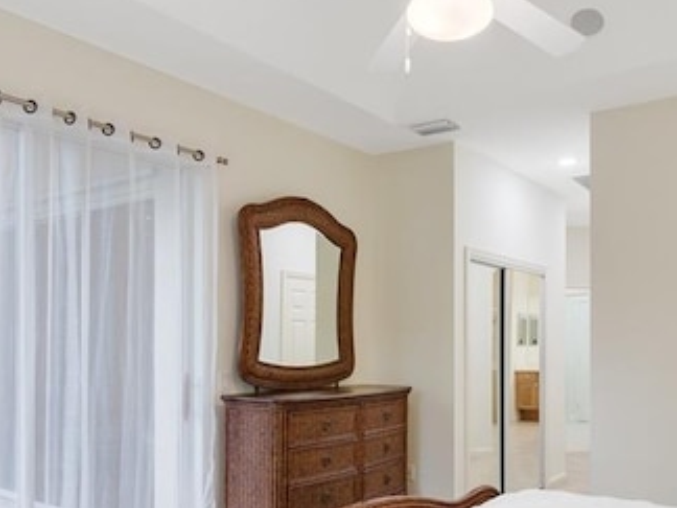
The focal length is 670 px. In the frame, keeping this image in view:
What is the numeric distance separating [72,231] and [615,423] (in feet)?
9.40

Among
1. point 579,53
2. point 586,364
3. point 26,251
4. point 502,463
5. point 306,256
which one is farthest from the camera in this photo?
point 586,364

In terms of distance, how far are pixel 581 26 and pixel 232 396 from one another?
2551 mm

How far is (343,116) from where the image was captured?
402 centimetres

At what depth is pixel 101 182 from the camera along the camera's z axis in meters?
3.18

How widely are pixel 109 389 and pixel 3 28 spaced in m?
1.54

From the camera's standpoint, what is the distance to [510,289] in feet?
16.7

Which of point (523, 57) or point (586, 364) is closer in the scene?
point (523, 57)

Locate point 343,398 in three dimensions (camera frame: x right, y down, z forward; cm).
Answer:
(3, 80, 363)

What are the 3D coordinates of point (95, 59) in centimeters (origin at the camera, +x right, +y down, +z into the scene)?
(-108, -85, 324)

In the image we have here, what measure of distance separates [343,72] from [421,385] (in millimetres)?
2009

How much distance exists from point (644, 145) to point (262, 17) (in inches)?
82.1

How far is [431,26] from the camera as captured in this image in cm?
211

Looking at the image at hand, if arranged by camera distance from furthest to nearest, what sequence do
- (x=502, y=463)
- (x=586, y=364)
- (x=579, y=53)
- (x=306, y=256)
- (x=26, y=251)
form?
(x=586, y=364) → (x=502, y=463) → (x=306, y=256) → (x=579, y=53) → (x=26, y=251)

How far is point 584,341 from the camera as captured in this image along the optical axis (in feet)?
24.7

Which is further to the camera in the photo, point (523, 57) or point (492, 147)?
point (492, 147)

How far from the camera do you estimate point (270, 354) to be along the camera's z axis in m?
3.79

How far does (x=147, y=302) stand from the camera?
3.31 m

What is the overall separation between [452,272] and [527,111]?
110cm

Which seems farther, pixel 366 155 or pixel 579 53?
pixel 366 155

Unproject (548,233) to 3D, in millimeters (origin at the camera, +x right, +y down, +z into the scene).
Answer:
(1796, -171, 5643)

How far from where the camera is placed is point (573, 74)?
3408mm

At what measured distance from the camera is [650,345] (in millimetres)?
3433
